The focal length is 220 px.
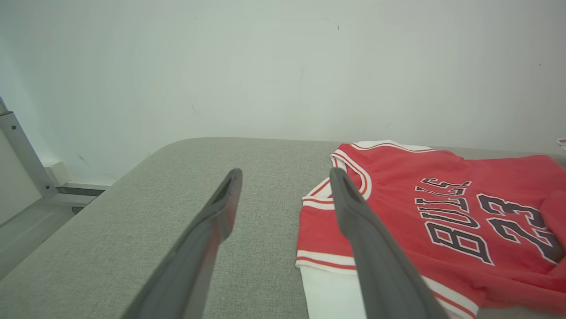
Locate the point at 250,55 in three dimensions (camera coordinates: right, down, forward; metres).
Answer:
(-0.089, -0.305, 0.574)

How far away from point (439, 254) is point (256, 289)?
192 mm

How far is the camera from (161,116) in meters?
0.669

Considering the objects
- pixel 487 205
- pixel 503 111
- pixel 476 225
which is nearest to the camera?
pixel 476 225

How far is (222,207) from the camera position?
0.083 metres

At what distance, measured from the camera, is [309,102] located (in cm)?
62.4

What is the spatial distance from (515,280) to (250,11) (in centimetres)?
67.7

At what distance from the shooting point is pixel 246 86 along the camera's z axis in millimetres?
611

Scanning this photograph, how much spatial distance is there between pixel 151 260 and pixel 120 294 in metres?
0.039

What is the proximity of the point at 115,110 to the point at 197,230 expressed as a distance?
2.661ft

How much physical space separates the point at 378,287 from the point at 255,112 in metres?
0.627

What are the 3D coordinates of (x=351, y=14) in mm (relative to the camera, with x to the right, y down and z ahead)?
(166, -381, 520)

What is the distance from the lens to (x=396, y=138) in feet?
2.159

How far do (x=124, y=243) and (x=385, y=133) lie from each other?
672 millimetres

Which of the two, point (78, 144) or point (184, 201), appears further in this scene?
point (78, 144)

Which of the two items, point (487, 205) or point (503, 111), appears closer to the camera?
point (487, 205)

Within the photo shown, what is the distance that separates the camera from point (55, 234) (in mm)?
261

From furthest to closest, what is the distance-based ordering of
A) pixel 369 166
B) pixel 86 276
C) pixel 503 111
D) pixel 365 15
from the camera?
1. pixel 503 111
2. pixel 365 15
3. pixel 369 166
4. pixel 86 276

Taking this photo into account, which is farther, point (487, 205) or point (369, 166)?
point (369, 166)

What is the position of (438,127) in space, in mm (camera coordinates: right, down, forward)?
(465, -125, 636)

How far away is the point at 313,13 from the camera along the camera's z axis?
523mm

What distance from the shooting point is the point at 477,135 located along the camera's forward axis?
25.20 inches

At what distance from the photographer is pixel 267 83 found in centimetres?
60.5
